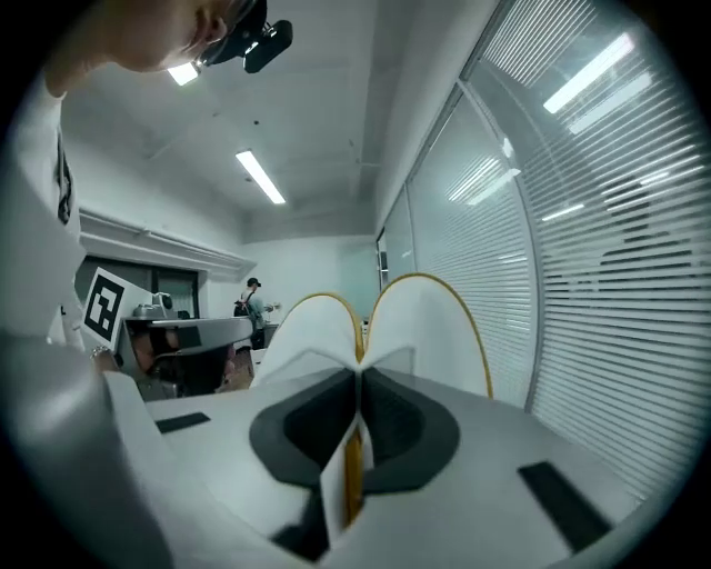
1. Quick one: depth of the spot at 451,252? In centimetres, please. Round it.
It's 89 centimetres away.
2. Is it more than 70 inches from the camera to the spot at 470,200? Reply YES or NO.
NO
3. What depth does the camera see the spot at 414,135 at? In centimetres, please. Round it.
I'd say 108 centimetres.
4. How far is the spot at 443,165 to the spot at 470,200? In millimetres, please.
Roughly 351 millimetres.
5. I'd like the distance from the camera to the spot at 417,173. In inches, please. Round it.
47 inches.
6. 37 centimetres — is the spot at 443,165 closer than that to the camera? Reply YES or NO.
NO
